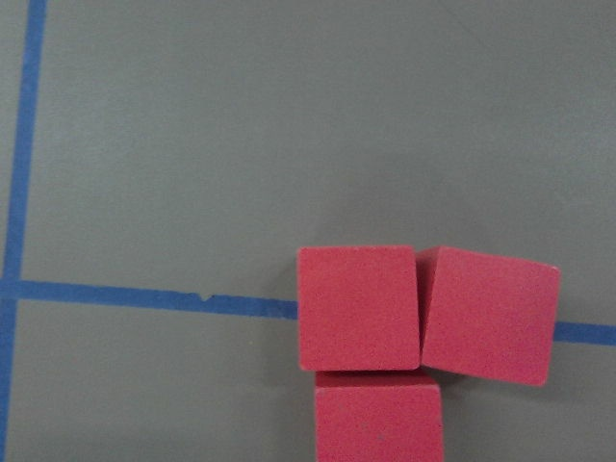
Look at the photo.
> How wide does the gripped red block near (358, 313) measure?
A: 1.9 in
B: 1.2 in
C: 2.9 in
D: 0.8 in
A
